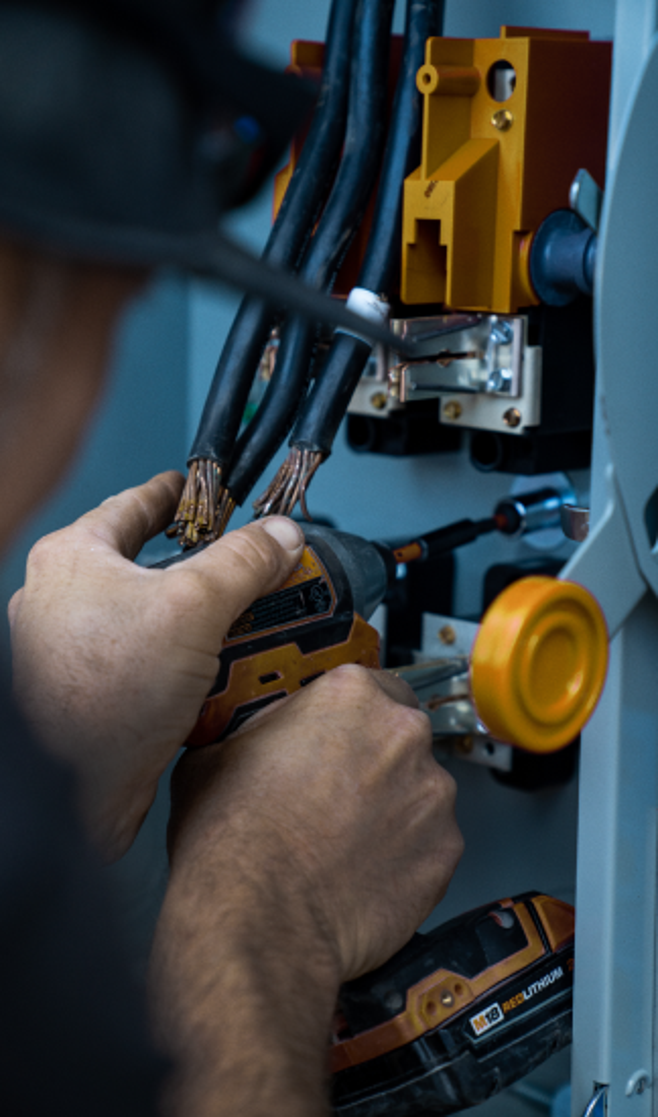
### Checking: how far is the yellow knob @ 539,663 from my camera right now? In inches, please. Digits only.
26.9

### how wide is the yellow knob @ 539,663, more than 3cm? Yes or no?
yes

